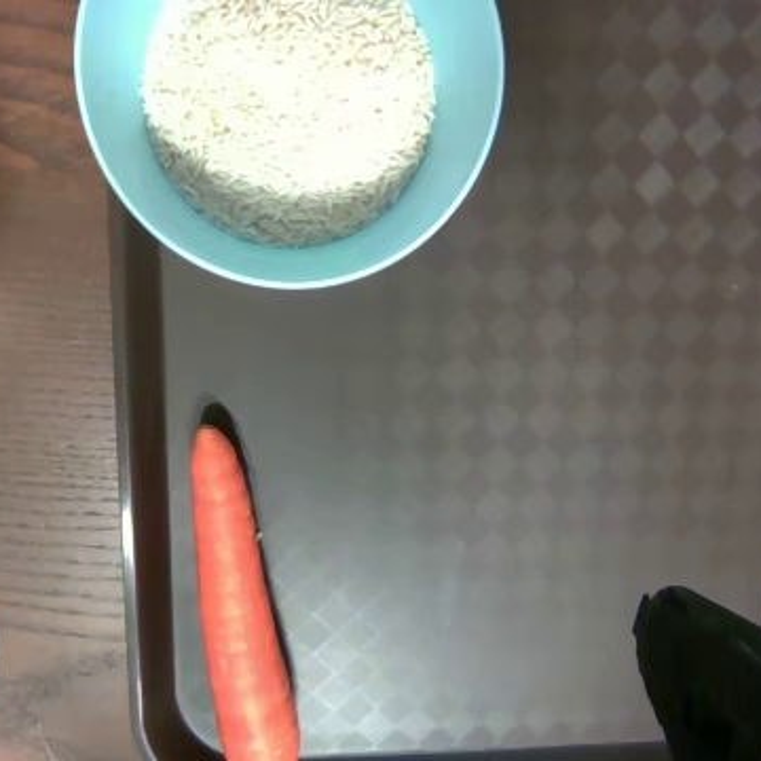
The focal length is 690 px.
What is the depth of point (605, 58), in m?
0.241
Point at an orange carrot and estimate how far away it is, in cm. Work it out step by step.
Location: (252, 685)
Opposite edges: (201, 602), (267, 590)
Apparent size = sqrt((267 - 201)**2 + (602 - 590)**2) = 67 px
Real size ~ 2.4 cm
Depth = focal length * real size / apparent size = 690 * 2.4 / 67 = 24.7 cm
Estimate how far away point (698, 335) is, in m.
0.263
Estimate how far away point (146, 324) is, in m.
0.246
